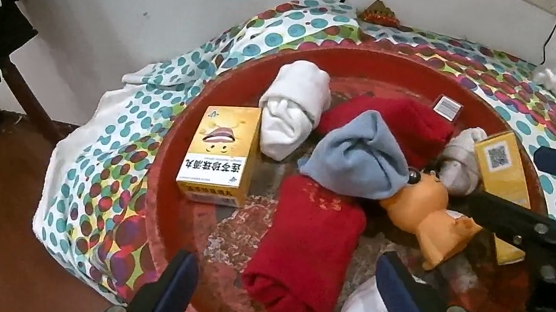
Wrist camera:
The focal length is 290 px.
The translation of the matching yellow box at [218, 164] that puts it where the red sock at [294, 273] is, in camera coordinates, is 5.4 centimetres to the right, 5.7 centimetres down and 7.0 centimetres back.
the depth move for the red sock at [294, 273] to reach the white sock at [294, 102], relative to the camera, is farther
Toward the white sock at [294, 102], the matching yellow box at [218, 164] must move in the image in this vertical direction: up.
